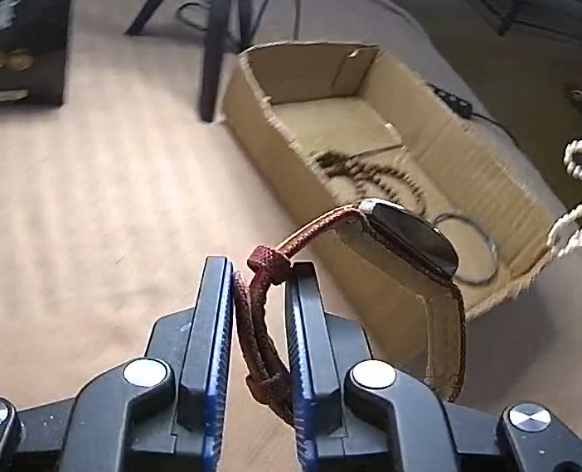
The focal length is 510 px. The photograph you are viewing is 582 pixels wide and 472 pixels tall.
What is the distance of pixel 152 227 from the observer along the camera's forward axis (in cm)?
32.9

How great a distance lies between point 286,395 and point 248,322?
1.9cm

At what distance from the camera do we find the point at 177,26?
483 mm

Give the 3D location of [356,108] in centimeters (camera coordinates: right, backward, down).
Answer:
(6.5, -48.6, -12.4)

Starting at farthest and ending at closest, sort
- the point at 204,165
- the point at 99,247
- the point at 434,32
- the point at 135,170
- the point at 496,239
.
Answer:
the point at 434,32 → the point at 496,239 → the point at 204,165 → the point at 135,170 → the point at 99,247

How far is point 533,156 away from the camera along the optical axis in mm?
1264

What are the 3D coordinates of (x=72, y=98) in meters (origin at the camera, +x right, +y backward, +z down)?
(-0.176, -0.372, -0.107)

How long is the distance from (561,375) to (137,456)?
40.2 centimetres

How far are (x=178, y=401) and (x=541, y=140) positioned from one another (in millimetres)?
1492

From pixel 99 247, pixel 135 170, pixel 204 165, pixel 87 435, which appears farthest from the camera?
pixel 204 165

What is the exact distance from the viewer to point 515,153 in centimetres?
56.4

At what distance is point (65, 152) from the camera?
33.7cm

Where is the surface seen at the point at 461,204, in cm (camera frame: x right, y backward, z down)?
(15.2, -44.0, -2.5)

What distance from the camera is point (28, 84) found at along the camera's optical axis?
1.082 feet

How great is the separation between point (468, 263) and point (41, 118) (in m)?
0.356

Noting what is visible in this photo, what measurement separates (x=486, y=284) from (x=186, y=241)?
0.237 metres

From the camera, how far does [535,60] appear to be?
1734 millimetres

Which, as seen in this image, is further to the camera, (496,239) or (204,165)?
(496,239)

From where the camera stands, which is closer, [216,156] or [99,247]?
[99,247]

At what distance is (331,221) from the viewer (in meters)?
0.123

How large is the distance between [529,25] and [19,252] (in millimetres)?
2296

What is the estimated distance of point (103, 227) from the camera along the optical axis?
1.033ft

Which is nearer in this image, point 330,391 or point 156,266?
point 330,391
